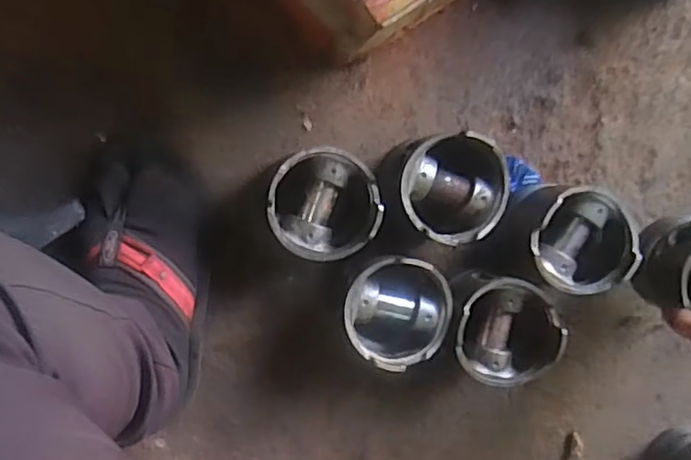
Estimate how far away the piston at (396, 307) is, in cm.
54.8
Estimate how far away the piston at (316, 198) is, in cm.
53.4
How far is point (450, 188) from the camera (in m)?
0.504
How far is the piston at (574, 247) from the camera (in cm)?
55.9
